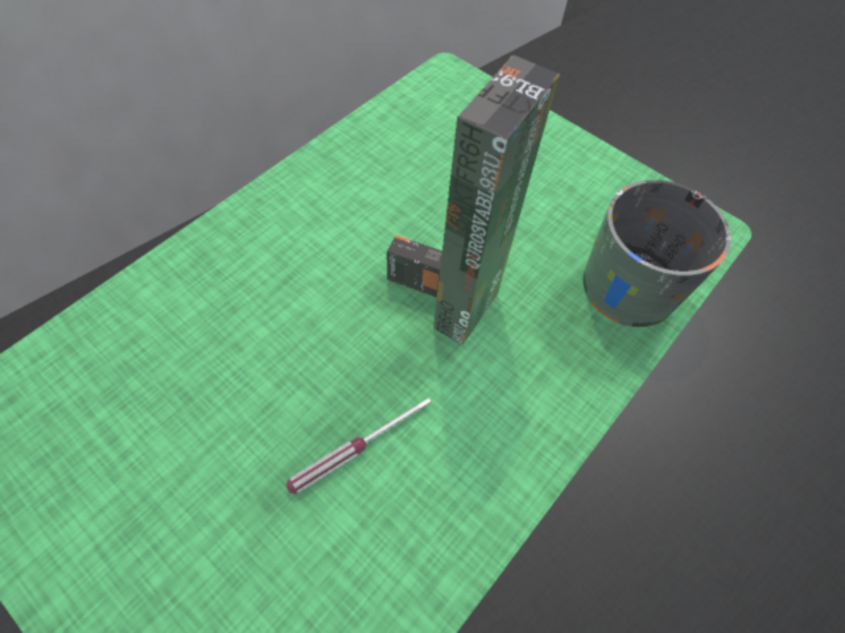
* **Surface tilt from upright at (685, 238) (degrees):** 3
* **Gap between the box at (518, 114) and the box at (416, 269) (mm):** 8
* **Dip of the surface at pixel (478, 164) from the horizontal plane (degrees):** 90
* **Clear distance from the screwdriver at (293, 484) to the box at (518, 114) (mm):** 58
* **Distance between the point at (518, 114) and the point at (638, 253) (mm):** 284
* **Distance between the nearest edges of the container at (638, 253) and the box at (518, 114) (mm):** 74
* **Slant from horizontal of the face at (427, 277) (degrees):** 90
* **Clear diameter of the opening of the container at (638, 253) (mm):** 88
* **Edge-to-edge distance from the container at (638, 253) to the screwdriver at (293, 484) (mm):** 171
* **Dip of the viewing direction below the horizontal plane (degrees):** 59
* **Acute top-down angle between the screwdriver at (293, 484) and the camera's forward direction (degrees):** 52
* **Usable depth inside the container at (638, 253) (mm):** 84
